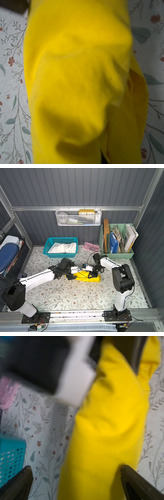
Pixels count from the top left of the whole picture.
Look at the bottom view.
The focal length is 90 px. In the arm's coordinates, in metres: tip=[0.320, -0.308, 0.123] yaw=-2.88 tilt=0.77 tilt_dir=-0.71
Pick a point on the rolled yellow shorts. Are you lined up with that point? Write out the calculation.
Rolled yellow shorts: at (107, 428)
Going straight down, the gripper lands at: (101, 451)
Error right in the image ≈ 0.033 m
Error up in the image ≈ 0.039 m
Image right, in the arm's axes = (cos(yaw), sin(yaw)) = (cos(-2.88), sin(-2.88)) = (-0.966, -0.259)
Image up, in the arm's axes = (-sin(yaw), cos(yaw)) = (0.259, -0.966)
Move = error right × image right + error up × image up = 0.033 × (-0.966, -0.259) + 0.039 × (0.259, -0.966) = (-0.022, -0.046) m
Goal = tip + move = (0.320, -0.308) + (-0.022, -0.046) = (0.298, -0.354) m
Length of the move = √((-0.022)² + (-0.046)²) = 0.051 m
Lined up (within 0.02 m)? 0.051 ≥ 0.02, so no
